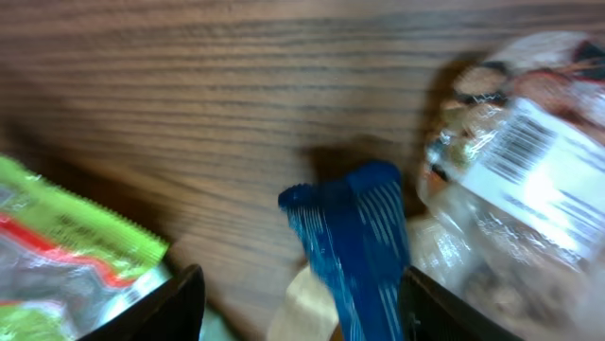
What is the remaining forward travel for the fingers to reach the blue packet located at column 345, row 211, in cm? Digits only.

4.6

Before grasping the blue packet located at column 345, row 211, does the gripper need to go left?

nope

